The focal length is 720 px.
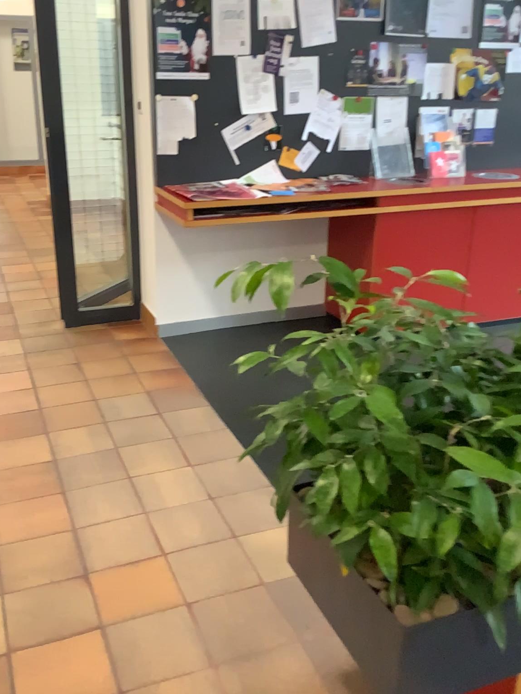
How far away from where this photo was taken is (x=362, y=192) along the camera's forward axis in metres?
3.93

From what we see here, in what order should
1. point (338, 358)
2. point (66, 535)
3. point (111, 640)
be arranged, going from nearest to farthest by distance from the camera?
point (338, 358) < point (111, 640) < point (66, 535)

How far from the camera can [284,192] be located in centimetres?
388

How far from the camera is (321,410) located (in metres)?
1.63

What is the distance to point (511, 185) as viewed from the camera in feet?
13.8

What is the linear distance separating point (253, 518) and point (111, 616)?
2.13ft

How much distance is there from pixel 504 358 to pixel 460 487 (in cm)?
66

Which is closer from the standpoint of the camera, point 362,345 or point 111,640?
point 362,345

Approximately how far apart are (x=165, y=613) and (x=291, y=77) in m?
2.97

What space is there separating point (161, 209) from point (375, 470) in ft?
8.95

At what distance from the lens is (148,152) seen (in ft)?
12.5

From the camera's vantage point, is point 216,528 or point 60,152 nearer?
point 216,528

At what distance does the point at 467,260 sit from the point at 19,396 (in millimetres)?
2647

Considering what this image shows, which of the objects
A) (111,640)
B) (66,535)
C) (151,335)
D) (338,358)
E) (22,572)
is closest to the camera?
(338,358)

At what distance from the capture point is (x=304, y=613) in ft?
6.90

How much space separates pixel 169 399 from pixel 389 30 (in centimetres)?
249

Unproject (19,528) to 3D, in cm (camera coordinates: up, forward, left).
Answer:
(-62, 248, 82)

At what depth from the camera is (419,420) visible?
1.53m

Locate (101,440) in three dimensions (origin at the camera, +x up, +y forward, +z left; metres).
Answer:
(-0.40, 3.07, 0.68)

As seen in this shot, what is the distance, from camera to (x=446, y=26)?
14.0 ft

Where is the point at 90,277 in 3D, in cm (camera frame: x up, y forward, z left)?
(46, 478, 113)

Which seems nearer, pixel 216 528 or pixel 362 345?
pixel 362 345

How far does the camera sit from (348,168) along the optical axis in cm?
427
